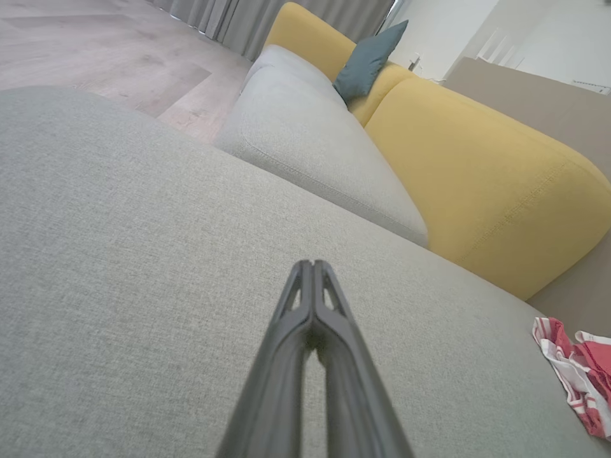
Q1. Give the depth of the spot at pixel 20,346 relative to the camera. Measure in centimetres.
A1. 15.0

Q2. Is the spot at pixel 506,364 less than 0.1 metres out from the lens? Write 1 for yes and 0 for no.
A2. 0

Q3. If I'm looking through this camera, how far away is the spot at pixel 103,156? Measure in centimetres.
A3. 29.6

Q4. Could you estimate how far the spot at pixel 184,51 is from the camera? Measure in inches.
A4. 89.1

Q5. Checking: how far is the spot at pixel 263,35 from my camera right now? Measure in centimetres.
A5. 325.1

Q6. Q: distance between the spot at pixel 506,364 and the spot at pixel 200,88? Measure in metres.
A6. 1.953

